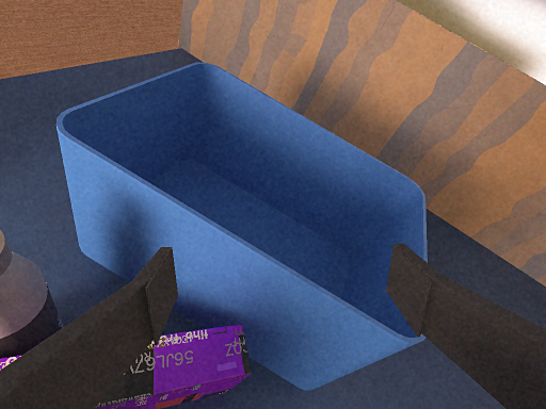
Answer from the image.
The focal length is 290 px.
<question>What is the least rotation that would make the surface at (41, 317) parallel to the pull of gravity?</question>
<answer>roughly 0 deg</answer>
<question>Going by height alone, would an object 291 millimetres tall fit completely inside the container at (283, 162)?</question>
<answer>no</answer>
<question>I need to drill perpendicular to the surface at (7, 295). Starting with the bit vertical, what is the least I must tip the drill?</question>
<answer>roughly 71 deg</answer>
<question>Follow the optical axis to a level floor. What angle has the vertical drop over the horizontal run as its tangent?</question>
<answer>roughly 43 deg</answer>
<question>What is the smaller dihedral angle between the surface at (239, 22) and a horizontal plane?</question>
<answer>roughly 90 deg</answer>
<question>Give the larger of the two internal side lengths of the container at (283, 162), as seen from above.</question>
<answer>roughly 281 millimetres</answer>
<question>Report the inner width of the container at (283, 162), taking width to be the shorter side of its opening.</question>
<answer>roughly 190 millimetres</answer>
